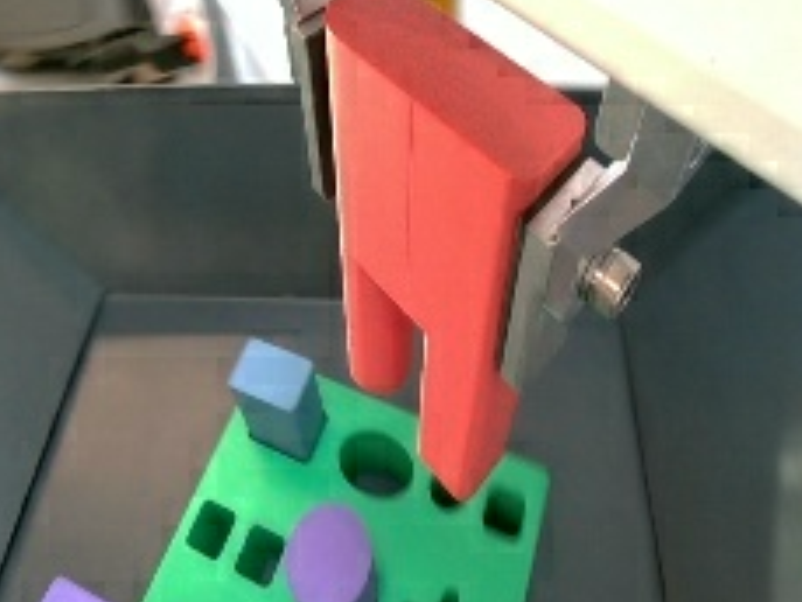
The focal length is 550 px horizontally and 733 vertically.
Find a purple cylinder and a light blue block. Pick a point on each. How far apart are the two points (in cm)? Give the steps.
Purple cylinder: at (334, 568), depth ~ 30.6 cm
Light blue block: at (274, 393), depth ~ 35.8 cm
Offset across the image ~ 8.4 cm
Depth offset = 35.8 - 30.6 = 5.2 cm
Distance = sqrt(offset across the image**2 + depth offset**2) = sqrt(8.4**2 + 5.2**2) = 9.9 cm
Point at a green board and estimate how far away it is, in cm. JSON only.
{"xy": [499, 582], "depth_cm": 34.8}
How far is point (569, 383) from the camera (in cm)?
46.9
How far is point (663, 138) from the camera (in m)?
0.089
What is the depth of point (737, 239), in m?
0.419
